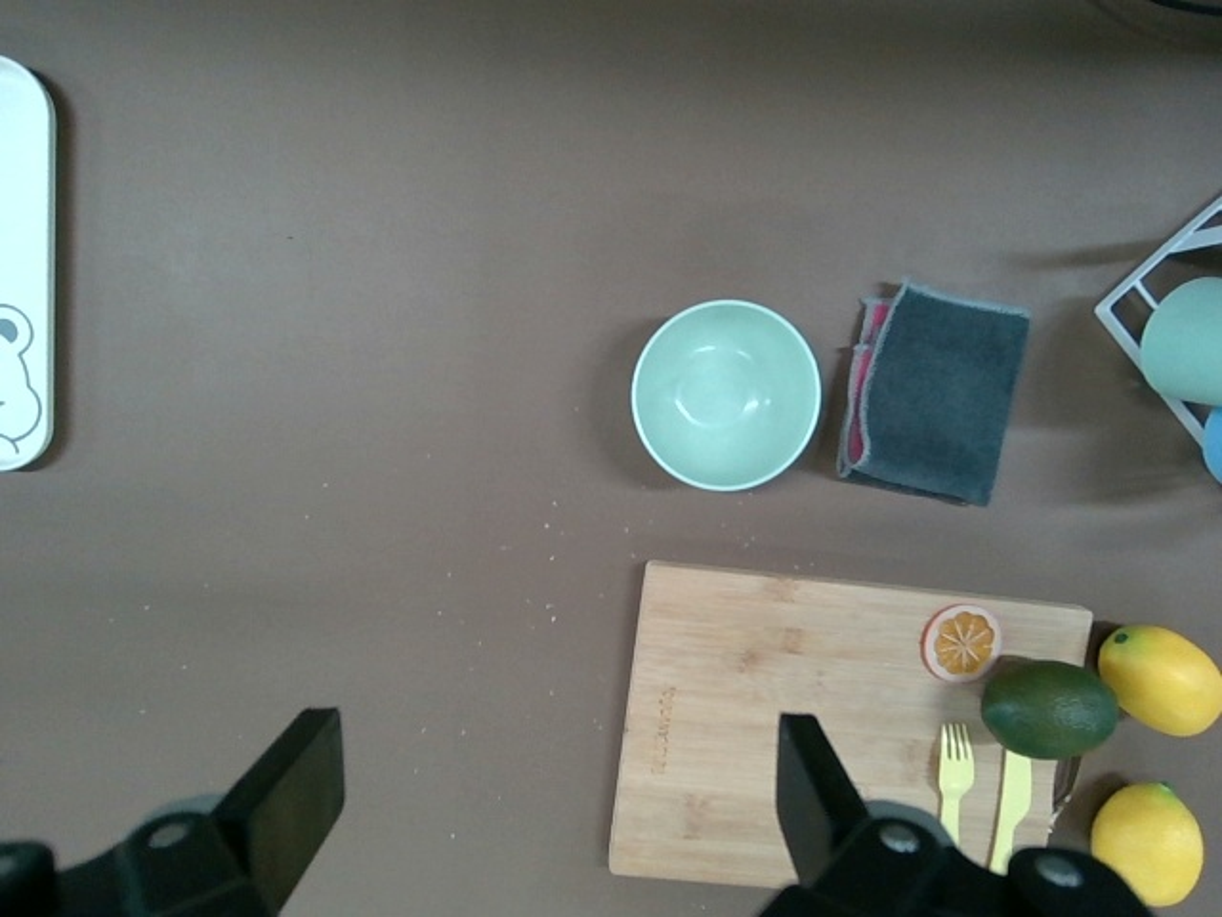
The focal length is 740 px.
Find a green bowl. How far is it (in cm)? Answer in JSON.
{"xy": [728, 392], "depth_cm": 50.4}
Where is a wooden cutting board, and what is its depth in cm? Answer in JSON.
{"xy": [736, 648], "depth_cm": 52.6}
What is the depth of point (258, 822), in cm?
11.5
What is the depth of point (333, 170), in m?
0.492
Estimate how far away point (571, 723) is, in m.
0.544
